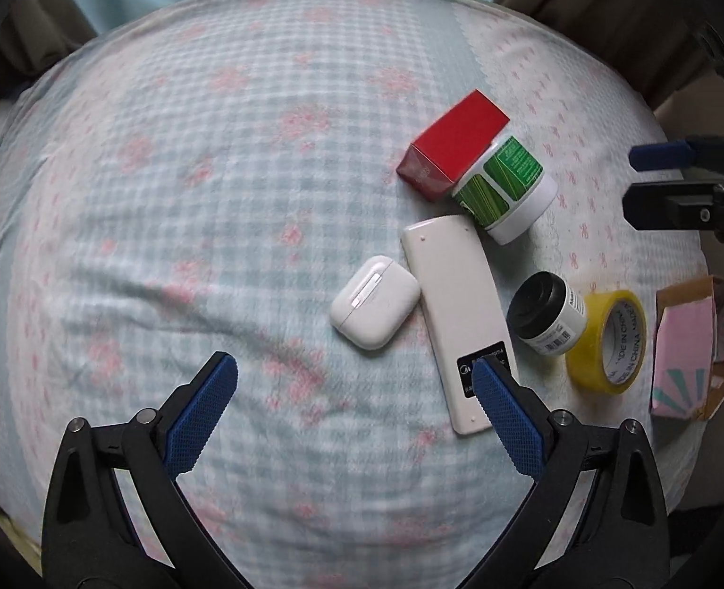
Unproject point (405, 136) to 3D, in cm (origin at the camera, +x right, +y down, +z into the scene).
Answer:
(3.8, -13.3, 21.9)

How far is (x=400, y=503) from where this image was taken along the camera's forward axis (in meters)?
0.177

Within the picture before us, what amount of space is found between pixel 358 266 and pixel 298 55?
0.773 ft

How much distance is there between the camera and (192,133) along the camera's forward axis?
0.198m

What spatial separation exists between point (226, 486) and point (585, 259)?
0.372m

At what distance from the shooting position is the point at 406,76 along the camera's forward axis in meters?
0.229

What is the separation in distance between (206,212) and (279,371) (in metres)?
0.129

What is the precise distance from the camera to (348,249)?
0.200m

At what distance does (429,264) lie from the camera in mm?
192

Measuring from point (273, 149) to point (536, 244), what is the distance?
0.238 m

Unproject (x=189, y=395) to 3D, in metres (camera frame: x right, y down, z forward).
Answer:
(-0.056, 0.034, 0.079)

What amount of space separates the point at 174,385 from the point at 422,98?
1.063ft

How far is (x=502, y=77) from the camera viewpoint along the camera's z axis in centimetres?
24.8

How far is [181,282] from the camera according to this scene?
18.1 cm

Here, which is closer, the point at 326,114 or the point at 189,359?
the point at 189,359

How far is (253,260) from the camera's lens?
191 millimetres

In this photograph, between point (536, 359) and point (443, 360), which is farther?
point (536, 359)

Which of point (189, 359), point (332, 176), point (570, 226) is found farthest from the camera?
point (570, 226)

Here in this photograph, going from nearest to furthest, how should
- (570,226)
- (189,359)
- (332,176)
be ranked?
(189,359) → (332,176) → (570,226)

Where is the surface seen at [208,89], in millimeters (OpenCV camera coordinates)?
(-154, -201, 206)

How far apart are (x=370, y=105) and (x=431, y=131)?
0.253ft

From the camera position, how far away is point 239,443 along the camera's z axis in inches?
6.82
